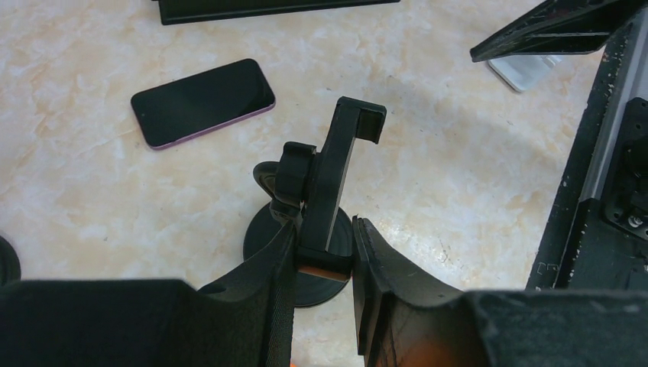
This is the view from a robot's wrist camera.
- How long is the phone in cm? A rough figure will do. Leave out the unit.
= 14
- So how far away from us is the phone in this picture in cm? A rough figure will do. Leave out the unit.
= 36
